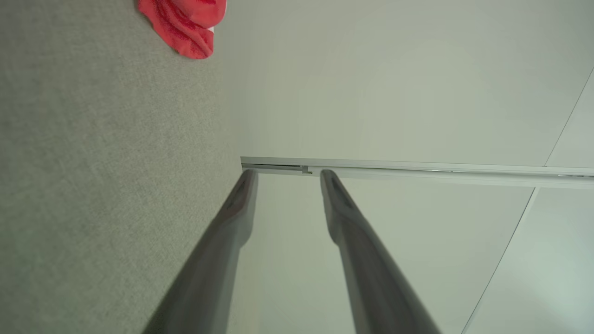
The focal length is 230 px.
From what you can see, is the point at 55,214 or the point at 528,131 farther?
the point at 528,131

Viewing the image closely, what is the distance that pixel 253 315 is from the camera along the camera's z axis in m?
0.52

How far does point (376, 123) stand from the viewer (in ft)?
2.04

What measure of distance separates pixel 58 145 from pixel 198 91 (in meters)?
0.16

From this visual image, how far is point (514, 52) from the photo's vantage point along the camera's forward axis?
1.689ft

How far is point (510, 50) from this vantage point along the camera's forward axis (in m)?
0.52

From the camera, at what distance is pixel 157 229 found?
0.19 meters

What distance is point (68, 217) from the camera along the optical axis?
0.12 meters

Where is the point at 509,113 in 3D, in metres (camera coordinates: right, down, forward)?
(0.546, -0.123, 0.562)

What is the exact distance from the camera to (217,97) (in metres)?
0.30

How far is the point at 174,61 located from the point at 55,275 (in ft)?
0.60

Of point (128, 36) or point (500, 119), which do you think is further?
point (500, 119)

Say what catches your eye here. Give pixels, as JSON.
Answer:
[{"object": "garment", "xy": [183, 23]}]

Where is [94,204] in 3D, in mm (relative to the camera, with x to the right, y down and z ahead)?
(-126, 27, 136)

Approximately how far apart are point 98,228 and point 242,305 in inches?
14.55

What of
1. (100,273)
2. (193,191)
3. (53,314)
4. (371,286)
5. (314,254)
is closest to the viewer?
(371,286)

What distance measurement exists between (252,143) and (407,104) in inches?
18.01

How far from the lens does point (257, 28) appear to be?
23.25 inches
